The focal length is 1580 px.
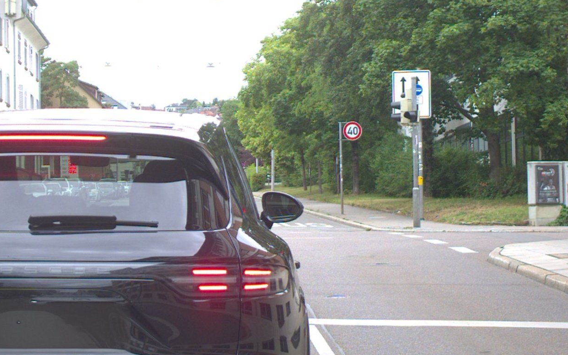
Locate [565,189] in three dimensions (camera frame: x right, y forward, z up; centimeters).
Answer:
(651, 3684, -27)

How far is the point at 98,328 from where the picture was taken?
5333mm

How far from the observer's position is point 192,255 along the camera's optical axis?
5408 mm

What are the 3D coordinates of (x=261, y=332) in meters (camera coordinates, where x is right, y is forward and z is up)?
(-0.08, 5.44, -0.53)

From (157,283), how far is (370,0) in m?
49.4

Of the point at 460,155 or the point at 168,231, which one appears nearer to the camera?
the point at 168,231

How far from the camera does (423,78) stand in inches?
1648

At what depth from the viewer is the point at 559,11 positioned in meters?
40.4

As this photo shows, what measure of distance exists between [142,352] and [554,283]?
13820mm

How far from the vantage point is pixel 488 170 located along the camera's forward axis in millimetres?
54946

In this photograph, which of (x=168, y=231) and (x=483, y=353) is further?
(x=483, y=353)

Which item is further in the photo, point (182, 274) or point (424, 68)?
point (424, 68)

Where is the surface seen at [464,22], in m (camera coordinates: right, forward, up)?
(4.82, 42.41, 4.10)

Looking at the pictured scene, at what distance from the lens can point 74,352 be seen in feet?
17.4

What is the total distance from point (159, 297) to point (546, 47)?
3992cm

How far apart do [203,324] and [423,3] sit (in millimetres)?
39755

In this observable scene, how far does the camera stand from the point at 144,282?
5292 mm

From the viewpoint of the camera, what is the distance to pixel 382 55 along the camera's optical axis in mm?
51965

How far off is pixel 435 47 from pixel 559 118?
433cm

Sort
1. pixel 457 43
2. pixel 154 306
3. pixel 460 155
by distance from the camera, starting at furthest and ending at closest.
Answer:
pixel 460 155 > pixel 457 43 > pixel 154 306

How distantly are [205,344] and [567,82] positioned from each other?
37.4 meters

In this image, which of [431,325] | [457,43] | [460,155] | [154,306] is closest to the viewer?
[154,306]

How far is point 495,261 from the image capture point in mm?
22211
